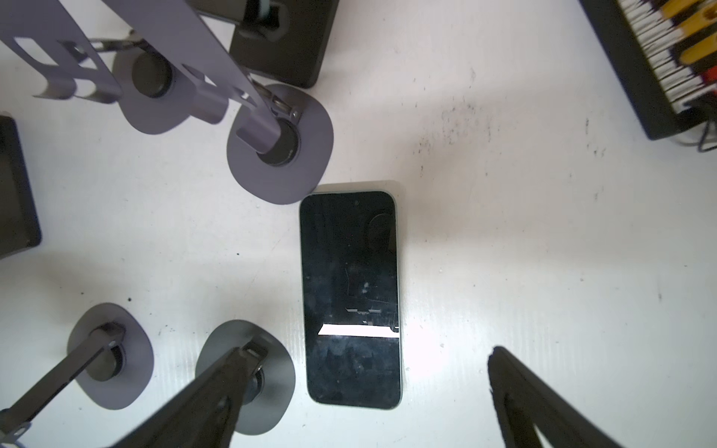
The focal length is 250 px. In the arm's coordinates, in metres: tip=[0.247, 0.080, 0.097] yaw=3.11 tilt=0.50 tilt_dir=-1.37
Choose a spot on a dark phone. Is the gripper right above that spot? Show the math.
Dark phone: at (351, 299)
Where the gripper would land: (380, 294)
Error right in the image ≈ -0.022 m
Error up in the image ≈ -0.004 m
Image right, in the arm's axes = (cos(yaw), sin(yaw)) = (cos(3.11), sin(3.11)) = (-1.000, 0.032)
Image up, in the arm's axes = (-sin(yaw), cos(yaw)) = (-0.032, -1.000)
Move = error right × image right + error up × image up = -0.022 × (-1.000, 0.032) + (-0.004) × (-0.032, -1.000) = (0.022, 0.003) m
New position = tip + move = (0.247, 0.080) + (0.022, 0.003) = (0.269, 0.083) m
Distance to move = √(0.022² + 0.003²) = 0.022 m
Lined up (within 0.02 m)? 0.022 ≥ 0.02, so no
